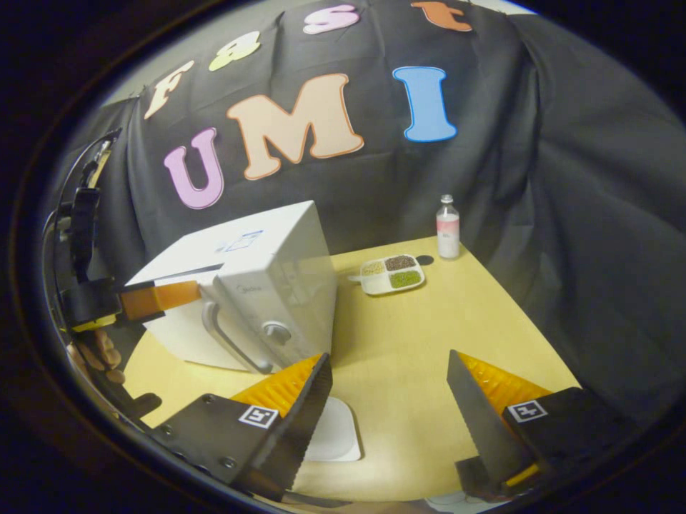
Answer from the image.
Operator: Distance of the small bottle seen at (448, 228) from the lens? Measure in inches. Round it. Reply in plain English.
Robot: The distance between the lens and the small bottle seen at (448, 228) is 20 in.
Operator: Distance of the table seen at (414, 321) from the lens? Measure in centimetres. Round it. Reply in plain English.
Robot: The table seen at (414, 321) sits 40 cm from the camera.
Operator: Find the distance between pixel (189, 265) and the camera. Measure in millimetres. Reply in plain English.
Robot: The range from the camera to pixel (189, 265) is 312 mm.
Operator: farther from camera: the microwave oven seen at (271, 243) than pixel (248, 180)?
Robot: no
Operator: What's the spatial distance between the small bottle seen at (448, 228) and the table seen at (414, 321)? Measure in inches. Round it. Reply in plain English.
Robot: Measured point to point, the small bottle seen at (448, 228) and the table seen at (414, 321) are 10 in apart.
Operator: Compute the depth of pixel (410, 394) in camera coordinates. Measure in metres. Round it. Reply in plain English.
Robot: Along the camera's viewing axis, pixel (410, 394) is 0.27 m out.
